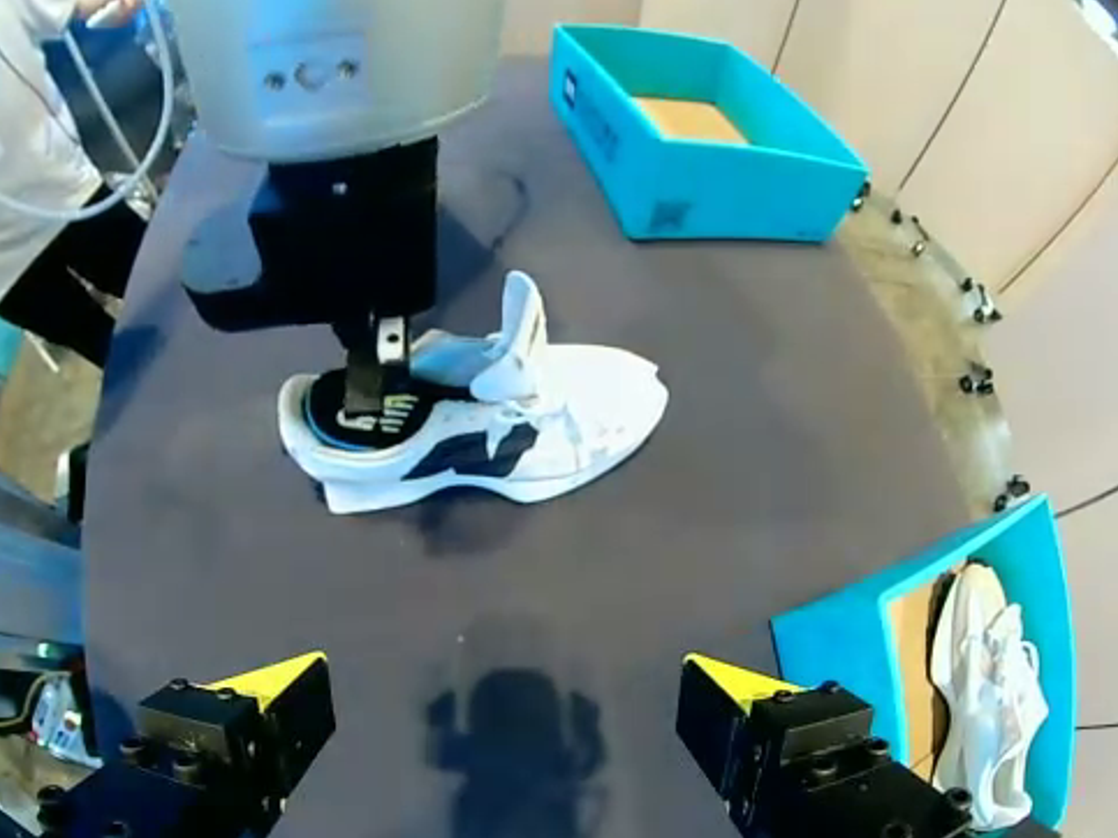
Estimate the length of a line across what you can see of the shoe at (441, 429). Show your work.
Actual span ≈ 24.2 cm
Opposite edges: (325, 485), (611, 348)
Span in the image = √((611 - 325)² + (485 - 348)²) = 317 px
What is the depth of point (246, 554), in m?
0.372
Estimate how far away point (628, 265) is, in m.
0.465
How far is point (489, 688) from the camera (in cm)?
34.1
